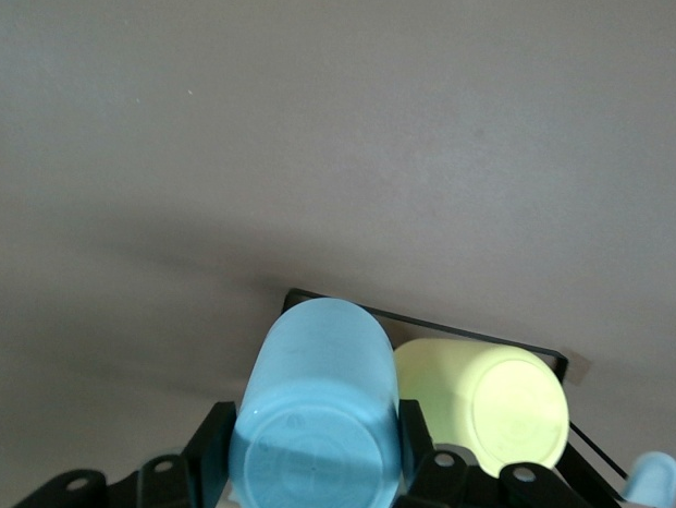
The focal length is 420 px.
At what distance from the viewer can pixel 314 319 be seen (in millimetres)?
182

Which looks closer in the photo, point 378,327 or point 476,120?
point 378,327

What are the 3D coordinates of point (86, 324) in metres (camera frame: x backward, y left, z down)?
(-0.341, 0.204, 0.057)

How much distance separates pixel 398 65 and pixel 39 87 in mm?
270

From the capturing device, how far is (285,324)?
0.190 m

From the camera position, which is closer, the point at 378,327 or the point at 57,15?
the point at 378,327

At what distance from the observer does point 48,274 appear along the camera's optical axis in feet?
1.105

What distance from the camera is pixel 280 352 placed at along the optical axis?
0.516 feet

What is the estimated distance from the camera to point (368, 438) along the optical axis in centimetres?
12.7

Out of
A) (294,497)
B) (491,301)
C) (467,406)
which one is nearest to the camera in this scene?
(294,497)

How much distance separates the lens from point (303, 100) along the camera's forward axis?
1.042 ft

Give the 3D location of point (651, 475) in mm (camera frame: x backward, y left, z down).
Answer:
(-182, -139, 98)

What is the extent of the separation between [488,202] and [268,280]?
0.597ft

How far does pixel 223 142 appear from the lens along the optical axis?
322 millimetres

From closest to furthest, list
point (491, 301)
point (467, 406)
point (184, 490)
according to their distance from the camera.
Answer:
point (184, 490) < point (467, 406) < point (491, 301)

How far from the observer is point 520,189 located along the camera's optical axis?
32.3cm

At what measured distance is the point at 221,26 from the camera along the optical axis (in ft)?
1.024

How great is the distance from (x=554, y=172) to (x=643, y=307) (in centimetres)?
13.3

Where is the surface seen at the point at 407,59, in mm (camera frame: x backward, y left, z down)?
(-313, -52, -144)

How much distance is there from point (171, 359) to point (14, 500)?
0.188 metres

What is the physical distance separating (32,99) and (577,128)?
41.3 cm

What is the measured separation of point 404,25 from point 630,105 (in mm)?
181

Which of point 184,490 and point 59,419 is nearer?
point 184,490
